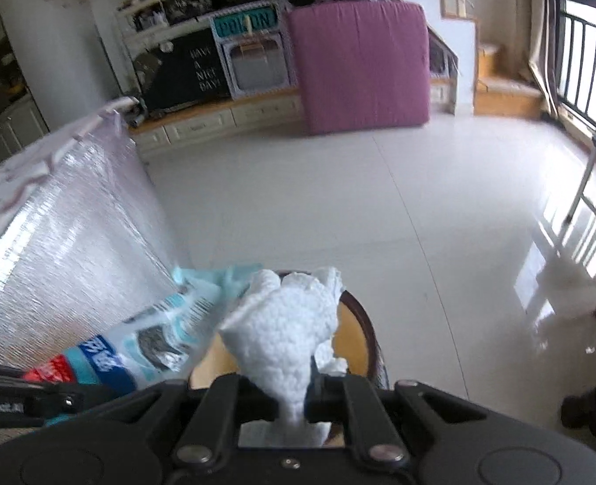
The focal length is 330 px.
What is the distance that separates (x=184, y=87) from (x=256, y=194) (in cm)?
100.7

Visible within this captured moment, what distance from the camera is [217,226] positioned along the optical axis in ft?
4.43

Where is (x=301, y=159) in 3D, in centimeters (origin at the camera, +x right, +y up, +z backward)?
(1.7, 42.4, -163.3)

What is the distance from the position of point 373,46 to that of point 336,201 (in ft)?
2.89

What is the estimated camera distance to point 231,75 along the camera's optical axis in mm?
1746

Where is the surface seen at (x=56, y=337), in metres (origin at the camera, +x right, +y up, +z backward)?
(-0.291, -0.106, -0.303)

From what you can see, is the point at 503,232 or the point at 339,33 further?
the point at 339,33

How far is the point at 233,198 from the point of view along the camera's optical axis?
4.847 ft

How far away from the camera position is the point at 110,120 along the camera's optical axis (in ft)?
1.55

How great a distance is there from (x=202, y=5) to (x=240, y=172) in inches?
44.14

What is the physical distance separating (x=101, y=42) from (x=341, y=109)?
181.8 cm

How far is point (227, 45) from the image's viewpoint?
1.60m

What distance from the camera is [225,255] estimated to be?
48.05 inches

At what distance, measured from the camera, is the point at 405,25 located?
4.449ft

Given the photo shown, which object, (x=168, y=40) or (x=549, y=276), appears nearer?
(x=549, y=276)

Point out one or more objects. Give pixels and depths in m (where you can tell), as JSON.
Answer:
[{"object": "covered table", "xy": [67, 259], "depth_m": 0.347}, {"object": "pale tiled floor", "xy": [330, 202], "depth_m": 1.345}, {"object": "purple mattress", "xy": [361, 66], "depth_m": 1.515}, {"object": "crumpled white paper towel", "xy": [286, 325]}]

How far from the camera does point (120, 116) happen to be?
0.50 m
